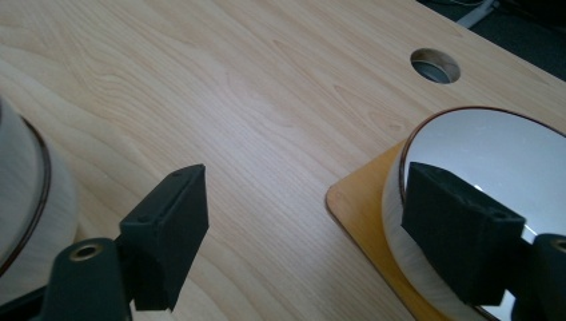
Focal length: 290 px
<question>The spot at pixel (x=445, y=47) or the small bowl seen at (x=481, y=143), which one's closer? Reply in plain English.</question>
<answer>Of the two, the small bowl seen at (x=481, y=143) and the spot at pixel (x=445, y=47), the one nearest the camera is the small bowl seen at (x=481, y=143).</answer>
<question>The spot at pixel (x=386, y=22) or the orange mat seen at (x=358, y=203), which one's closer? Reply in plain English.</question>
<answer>Of the two, the orange mat seen at (x=358, y=203) and the spot at pixel (x=386, y=22), the one nearest the camera is the orange mat seen at (x=358, y=203).</answer>
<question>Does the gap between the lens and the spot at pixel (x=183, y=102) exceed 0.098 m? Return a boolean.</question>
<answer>True</answer>
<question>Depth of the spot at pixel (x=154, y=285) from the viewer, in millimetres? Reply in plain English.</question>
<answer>In camera coordinates, the spot at pixel (x=154, y=285) has a depth of 67 mm.</answer>
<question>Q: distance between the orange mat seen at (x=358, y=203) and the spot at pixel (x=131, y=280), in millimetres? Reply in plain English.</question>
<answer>The orange mat seen at (x=358, y=203) and the spot at pixel (x=131, y=280) sit about 154 mm from each other.</answer>
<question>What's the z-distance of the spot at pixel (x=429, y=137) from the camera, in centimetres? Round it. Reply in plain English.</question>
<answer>Seen from the camera, the spot at pixel (x=429, y=137) lies at a depth of 16 cm.</answer>
